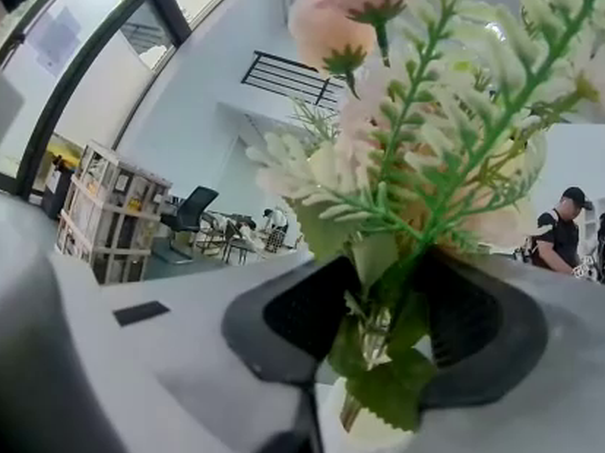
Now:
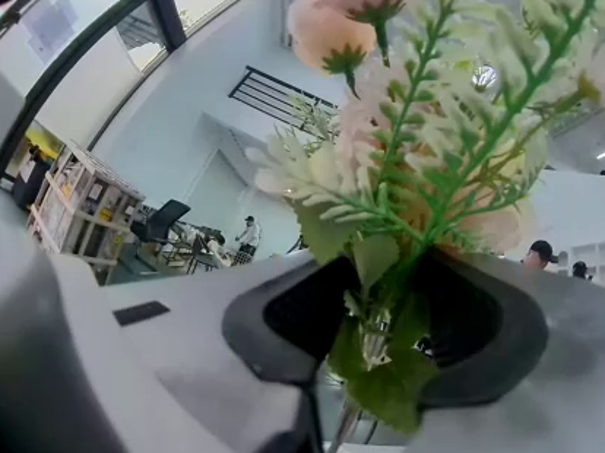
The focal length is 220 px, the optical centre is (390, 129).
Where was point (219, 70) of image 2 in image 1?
[228, 59]
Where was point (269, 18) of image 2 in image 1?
[270, 0]
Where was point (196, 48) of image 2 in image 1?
[202, 40]
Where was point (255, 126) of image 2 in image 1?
[272, 108]
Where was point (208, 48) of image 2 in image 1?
[213, 39]
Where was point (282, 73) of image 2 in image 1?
[292, 54]
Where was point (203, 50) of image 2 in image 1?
[209, 41]
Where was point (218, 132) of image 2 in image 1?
[236, 118]
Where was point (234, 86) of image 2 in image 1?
[245, 72]
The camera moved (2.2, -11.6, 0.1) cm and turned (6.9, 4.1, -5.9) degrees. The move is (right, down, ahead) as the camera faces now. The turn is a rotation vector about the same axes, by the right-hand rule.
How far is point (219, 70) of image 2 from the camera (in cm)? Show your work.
Same point in image 1: (228, 59)
Lens distortion: too large to triangulate
Depth ≈ 301.0 cm
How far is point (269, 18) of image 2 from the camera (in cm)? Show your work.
Same point in image 1: (270, 0)
Lens distortion: too large to triangulate
Depth ≈ 366.4 cm
